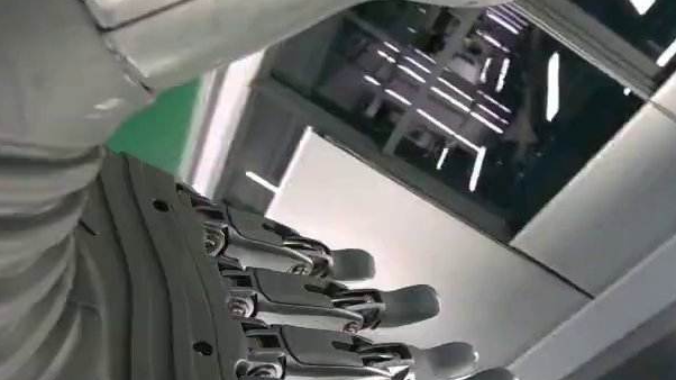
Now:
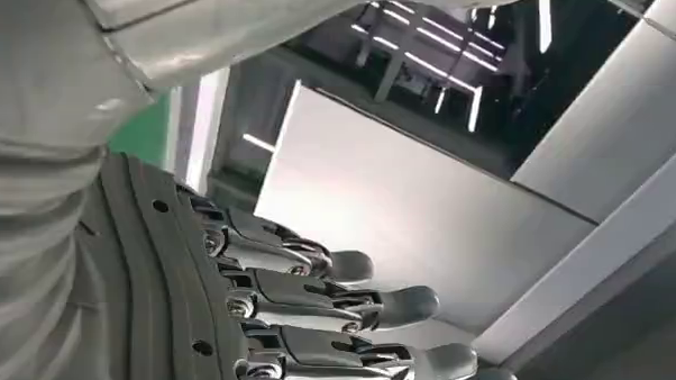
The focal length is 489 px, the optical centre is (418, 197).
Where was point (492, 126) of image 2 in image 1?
[493, 188]
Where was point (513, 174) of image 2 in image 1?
[512, 239]
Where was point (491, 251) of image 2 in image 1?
[483, 313]
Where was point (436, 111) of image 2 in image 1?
[438, 167]
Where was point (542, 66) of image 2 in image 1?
[548, 134]
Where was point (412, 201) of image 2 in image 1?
[409, 256]
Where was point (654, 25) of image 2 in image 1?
[660, 109]
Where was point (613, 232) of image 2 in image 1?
[610, 306]
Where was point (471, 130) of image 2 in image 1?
[472, 190]
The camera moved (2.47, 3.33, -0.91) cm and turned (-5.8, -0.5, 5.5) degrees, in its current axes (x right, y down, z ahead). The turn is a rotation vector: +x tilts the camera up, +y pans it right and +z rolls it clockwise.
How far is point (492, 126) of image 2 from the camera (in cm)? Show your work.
In image 1: (493, 188)
Lens distortion: small
With the camera's turn undone = (493, 188) rotated by (5.8, 0.5, -5.5) degrees = (494, 131)
Parallax in y = 131 - 126 = 5 px, too small to triangulate
Depth by eye ≈ 277.0 cm
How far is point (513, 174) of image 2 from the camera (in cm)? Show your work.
In image 1: (512, 239)
Lens distortion: small
With the camera's turn undone = (512, 239) rotated by (5.8, 0.5, -5.5) degrees = (517, 180)
Parallax in y = 180 - 174 = 6 px, too small to triangulate
Depth by eye ≈ 290.0 cm
